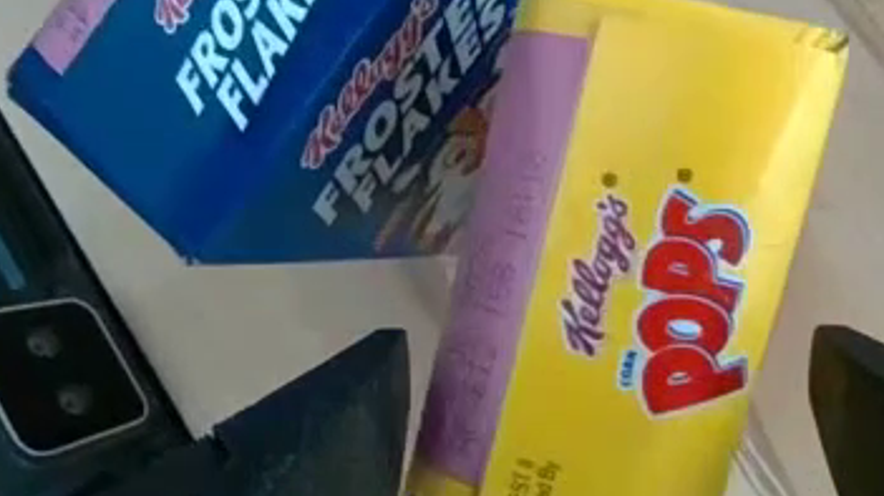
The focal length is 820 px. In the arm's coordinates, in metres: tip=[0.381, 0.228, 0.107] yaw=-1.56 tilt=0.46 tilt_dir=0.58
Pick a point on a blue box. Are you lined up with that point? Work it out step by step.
Blue box: pixel (288, 31)
Where the gripper would land: (620, 358)
Offset right in the image ≈ -0.041 m
Offset up in the image ≈ 0.042 m
Image right, in the arm's axes = (cos(yaw), sin(yaw)) = (cos(-1.56), sin(-1.56)) = (0.011, -1.000)
Image up, in the arm's axes = (-sin(yaw), cos(yaw)) = (1.000, 0.011)
Move = offset right × image right + offset up × image up = -0.041 × (0.011, -1.000) + 0.042 × (1.000, 0.011) = (0.042, 0.041) m
New position = tip + move = (0.381, 0.228) + (0.042, 0.041) = (0.423, 0.269) m
Distance to move = √(0.042² + 0.041²) = 0.059 m
Lined up (within 0.02 m)? 0.059 ≥ 0.02, so no
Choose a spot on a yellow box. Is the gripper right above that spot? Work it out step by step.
Yellow box: pixel (618, 280)
Where the gripper would land: (620, 358)
Offset right in the image ≈ 0.002 m
Offset up in the image ≈ 0.011 m
Image right, in the arm's axes = (cos(yaw), sin(yaw)) = (cos(-1.56), sin(-1.56)) = (0.011, -1.000)
Image up, in the arm's axes = (-sin(yaw), cos(yaw)) = (1.000, 0.011)
Move = offset right × image right + offset up × image up = 0.002 × (0.011, -1.000) + 0.011 × (1.000, 0.011) = (0.011, -0.002) m
New position = tip + move = (0.381, 0.228) + (0.011, -0.002) = (0.392, 0.226) m
Distance to move = √(0.011² + (-0.002)²) = 0.011 m
Lined up (within 0.02 m)? 0.011 < 0.02, so yes
